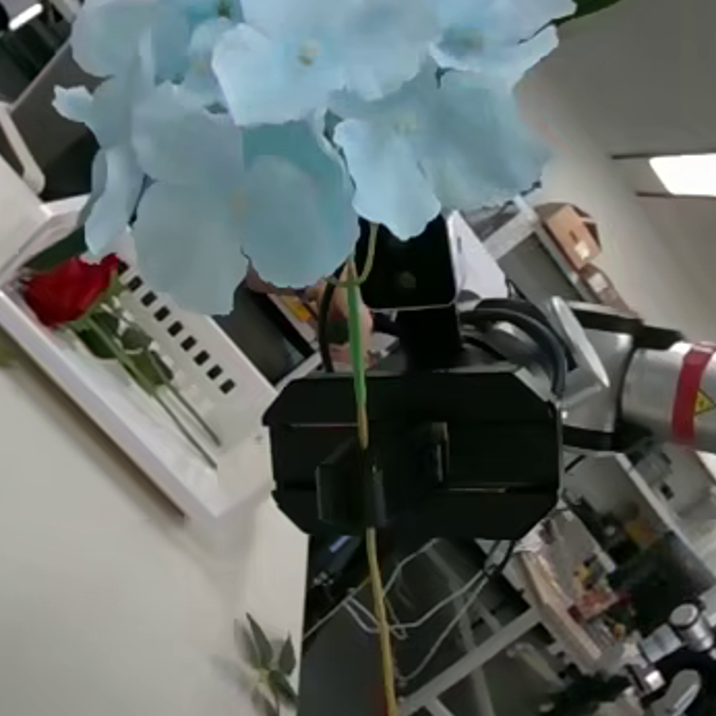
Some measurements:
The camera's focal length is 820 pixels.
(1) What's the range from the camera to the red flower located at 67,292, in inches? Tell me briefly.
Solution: The red flower located at 67,292 sits 33.7 inches from the camera.
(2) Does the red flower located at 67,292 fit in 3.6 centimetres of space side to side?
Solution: No
